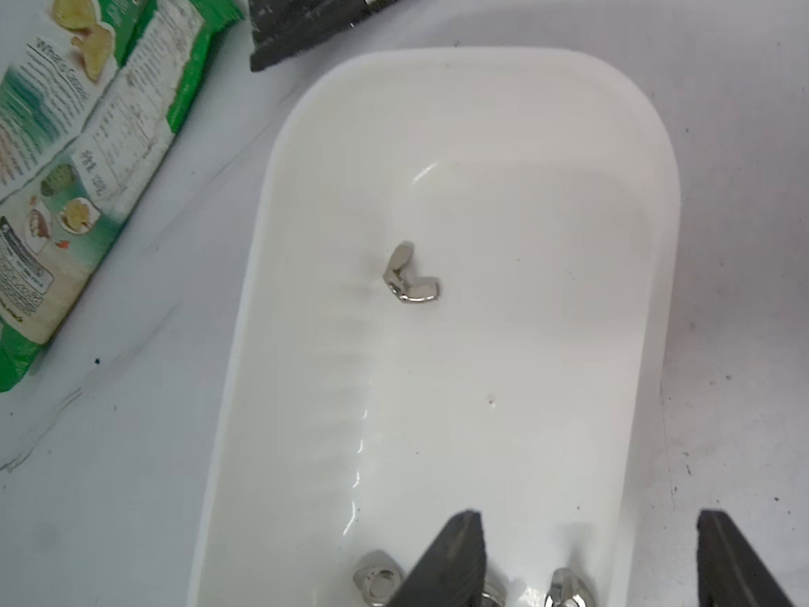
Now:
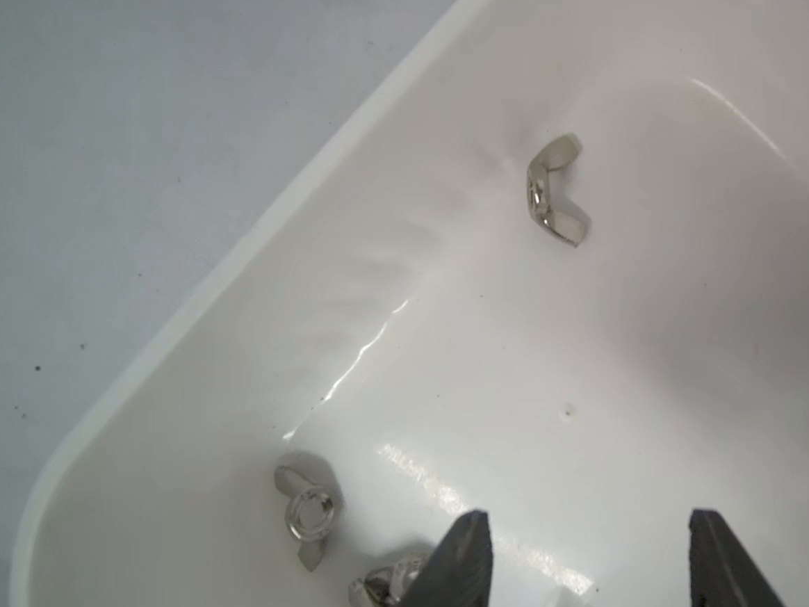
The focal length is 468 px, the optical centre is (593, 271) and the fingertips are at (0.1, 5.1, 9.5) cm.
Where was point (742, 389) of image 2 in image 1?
[586, 301]
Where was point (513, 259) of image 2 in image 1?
[409, 334]
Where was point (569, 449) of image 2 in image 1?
[511, 424]
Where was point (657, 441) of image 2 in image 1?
[557, 375]
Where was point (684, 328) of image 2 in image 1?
[529, 293]
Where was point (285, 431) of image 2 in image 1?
[339, 539]
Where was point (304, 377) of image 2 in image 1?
[336, 500]
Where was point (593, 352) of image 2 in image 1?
[487, 351]
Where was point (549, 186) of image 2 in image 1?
[403, 278]
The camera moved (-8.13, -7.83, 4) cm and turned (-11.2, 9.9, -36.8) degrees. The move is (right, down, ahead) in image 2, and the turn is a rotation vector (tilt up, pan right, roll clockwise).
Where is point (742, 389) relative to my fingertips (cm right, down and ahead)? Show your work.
Same point in image 1: (586, 301)
Lens distortion: small
Corrected for the turn = (586, 301) rotated by (11.2, -9.9, 36.8) degrees = (521, 179)
Parallax in x = 521 − 742 = -221 px
Pixels from centre = 521 − 593 = -72 px
Depth = (focal length × move right − pixels from centre × move ahead) / parallax = (468 × (-8.13) − (-72) × 4) / (-221) = (-3804.84 − (-288)) / (-221) = -3516.84 / (-221) = 15.9 cm
Right of the camera ≈ 5.1 cm
Down from the camera ≈ 3.8 cm
From the fingertips = (right, down, depth) − fingertips = (5.1, 3.8, 15.9) − (0.1, 5.1, 9.5) = (5.0, -1.3, 6.4) cm
Between the fingers? no
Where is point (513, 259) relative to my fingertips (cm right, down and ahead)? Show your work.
Same point in image 1: (409, 334)
Lens distortion: small
Corrected for the turn = (409, 334) rotated by (11.2, -9.9, 36.8) degrees = (337, 86)
Parallax in x = 337 − 513 = -176 px
Pixels from centre = 337 − 593 = -256 px
Depth = (focal length × move right − pixels from centre × move ahead) / parallax = (468 × (-8.13) − (-256) × 4) / (-176) = (-3804.84 − (-1024)) / (-176) = -2780.84 / (-176) = 15.8 cm
Right of the camera = (x − centre x) × depth / focal length = (513 − 593) × 15.8 / 468 = -2.7 cm
Down from the camera = (y − centre y) × depth / focal length = (259 − 271) × 15.8 / 468 = -0.4 cm
From the fingertips = (right, down, depth) − fingertips = (-2.7, -0.4, 15.8) − (0.1, 5.1, 9.5) = (-2.8, -5.5, 6.3) cm
Between the fingers? no
